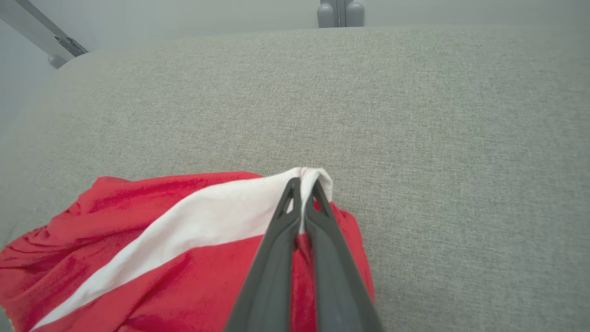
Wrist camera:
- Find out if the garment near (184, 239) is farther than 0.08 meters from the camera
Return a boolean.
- true
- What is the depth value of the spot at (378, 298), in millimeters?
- 144 millimeters
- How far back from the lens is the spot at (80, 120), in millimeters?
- 299 millimeters
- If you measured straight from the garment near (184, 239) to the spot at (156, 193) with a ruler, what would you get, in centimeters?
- 5.1 centimeters
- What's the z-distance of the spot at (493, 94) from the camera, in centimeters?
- 18.9 centimeters
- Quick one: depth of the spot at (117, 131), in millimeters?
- 266 millimeters
